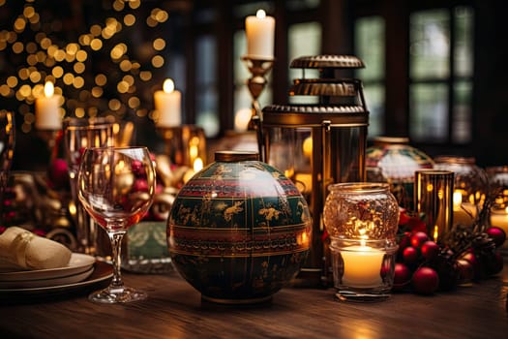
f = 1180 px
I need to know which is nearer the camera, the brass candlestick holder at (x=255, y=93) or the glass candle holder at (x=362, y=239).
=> The glass candle holder.
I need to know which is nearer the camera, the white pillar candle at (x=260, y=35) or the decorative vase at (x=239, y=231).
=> The decorative vase.
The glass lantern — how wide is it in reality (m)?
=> 0.15m.
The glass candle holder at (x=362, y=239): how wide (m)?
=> 0.08m.
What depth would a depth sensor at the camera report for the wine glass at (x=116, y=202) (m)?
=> 1.50m.
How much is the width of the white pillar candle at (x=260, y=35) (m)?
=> 0.04m.
